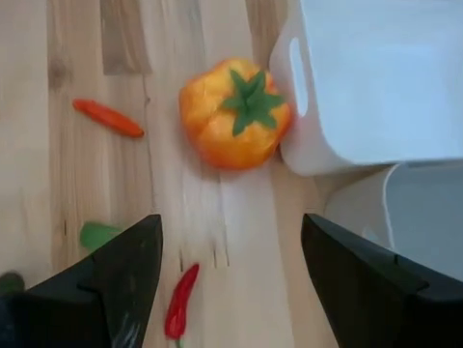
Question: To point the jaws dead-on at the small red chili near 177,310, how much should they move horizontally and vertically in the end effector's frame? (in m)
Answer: Left: 0.030 m / down: 0.113 m.

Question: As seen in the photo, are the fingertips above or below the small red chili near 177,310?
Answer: Above.

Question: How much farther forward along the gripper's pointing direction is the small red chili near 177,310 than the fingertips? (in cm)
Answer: 8.0 cm.

